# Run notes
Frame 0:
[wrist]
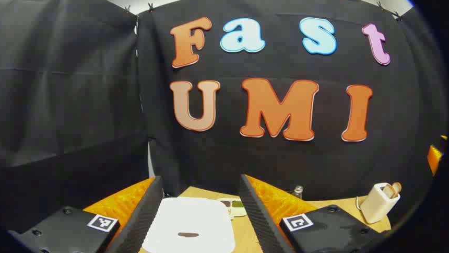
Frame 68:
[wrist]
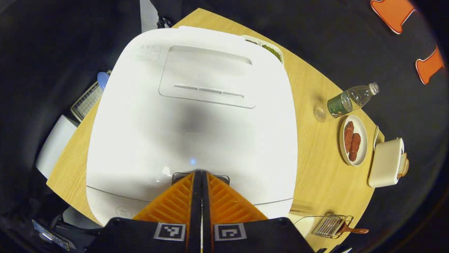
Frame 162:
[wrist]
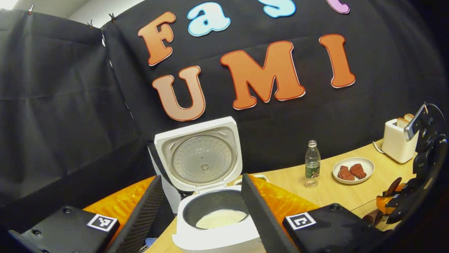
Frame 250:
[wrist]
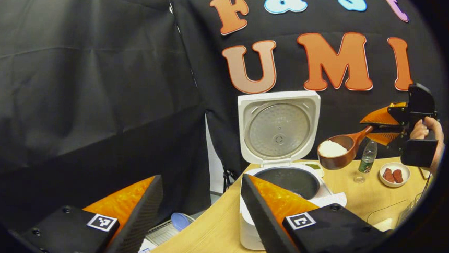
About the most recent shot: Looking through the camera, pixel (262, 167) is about 528 mm away.
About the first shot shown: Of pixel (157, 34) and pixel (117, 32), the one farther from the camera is pixel (157, 34).
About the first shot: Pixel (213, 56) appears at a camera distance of 864 mm.
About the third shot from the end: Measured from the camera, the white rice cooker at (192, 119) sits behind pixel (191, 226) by 87 mm.
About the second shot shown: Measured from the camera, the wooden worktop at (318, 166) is 407 mm away.
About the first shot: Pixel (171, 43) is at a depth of 956 mm.
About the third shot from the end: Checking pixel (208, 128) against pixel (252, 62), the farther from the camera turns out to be pixel (252, 62).
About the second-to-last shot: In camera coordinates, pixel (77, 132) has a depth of 545 mm.
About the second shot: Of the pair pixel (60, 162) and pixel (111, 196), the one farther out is pixel (60, 162).
